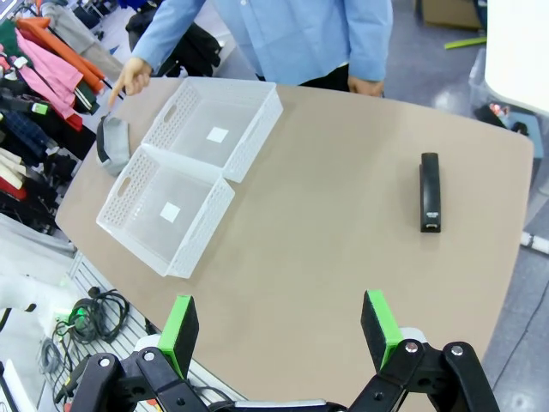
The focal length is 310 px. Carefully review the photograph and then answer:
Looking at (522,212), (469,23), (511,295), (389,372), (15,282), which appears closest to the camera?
(389,372)

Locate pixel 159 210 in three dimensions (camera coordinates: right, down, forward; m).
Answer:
(-0.264, -0.002, 0.677)

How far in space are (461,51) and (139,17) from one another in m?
2.362

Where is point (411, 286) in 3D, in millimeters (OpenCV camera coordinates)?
(200, 110, 419)

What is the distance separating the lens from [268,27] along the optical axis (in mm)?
601

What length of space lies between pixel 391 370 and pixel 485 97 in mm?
1822

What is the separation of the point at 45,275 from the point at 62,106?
110.3cm

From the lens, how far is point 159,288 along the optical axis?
1.948ft

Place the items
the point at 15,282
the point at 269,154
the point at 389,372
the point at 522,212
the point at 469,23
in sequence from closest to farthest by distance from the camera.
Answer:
the point at 389,372 → the point at 522,212 → the point at 269,154 → the point at 15,282 → the point at 469,23

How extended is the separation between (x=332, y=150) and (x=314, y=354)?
35.5 cm

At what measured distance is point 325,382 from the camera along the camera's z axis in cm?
41.1

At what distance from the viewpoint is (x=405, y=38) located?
178.4 cm

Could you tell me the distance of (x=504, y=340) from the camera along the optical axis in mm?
955

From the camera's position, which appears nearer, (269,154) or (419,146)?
(419,146)

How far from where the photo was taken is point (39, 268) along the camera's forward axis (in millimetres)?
1610

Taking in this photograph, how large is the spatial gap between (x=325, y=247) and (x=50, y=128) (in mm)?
1858

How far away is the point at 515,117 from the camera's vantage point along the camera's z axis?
875 millimetres

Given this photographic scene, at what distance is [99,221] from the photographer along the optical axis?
64.8cm

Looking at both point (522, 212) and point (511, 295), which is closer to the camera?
point (522, 212)

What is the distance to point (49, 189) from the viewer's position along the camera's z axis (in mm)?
2486

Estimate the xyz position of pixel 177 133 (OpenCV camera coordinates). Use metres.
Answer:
(-0.249, -0.198, 0.751)

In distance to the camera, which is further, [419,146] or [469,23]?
[469,23]

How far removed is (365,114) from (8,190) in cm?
202.1
